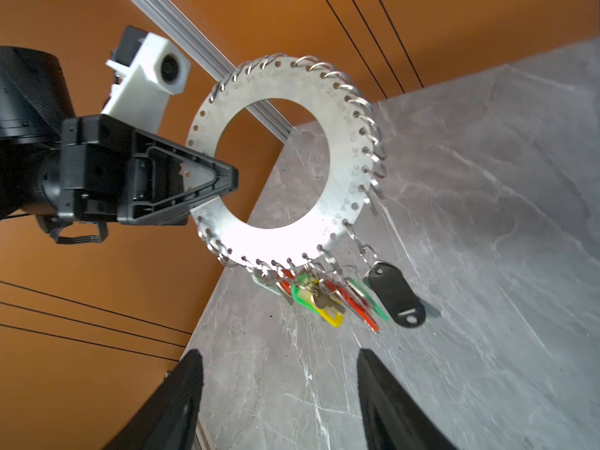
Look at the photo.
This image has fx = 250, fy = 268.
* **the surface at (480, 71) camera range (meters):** 0.414
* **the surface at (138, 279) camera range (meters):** 0.592
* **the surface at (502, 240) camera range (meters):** 0.301
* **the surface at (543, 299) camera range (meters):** 0.260
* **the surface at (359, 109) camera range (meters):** 0.158
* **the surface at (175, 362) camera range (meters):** 0.673
